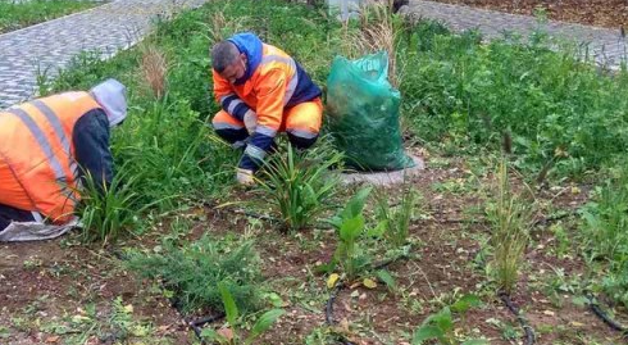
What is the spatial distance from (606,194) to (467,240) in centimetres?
86

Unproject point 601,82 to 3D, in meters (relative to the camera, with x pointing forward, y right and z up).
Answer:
(6.78, 2.38, 0.75)

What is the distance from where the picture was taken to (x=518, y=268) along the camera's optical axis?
392cm

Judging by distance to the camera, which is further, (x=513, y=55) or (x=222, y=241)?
(x=513, y=55)

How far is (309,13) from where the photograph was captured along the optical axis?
12.6 m

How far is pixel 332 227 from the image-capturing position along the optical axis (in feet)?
14.7

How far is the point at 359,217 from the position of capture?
3796 millimetres

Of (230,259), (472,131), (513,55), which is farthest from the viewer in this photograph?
(513,55)

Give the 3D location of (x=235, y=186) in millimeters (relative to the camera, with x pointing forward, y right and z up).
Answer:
(5092, -511, -91)

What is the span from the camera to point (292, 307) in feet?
12.0

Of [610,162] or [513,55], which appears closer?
[610,162]

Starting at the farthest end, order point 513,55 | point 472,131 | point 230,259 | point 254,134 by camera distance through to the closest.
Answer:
point 513,55 → point 472,131 → point 254,134 → point 230,259

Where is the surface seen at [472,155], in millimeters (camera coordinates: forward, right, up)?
(5932, 1156, 124)

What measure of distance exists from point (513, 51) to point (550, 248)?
3.81 metres

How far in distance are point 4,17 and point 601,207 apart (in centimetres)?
1393

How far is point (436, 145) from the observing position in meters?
6.18

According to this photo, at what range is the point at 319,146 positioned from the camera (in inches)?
205

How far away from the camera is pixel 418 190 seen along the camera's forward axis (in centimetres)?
518

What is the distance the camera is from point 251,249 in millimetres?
3864

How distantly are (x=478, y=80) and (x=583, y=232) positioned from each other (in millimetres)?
2500

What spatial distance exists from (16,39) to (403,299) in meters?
11.3

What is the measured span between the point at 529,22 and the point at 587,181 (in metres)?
9.88
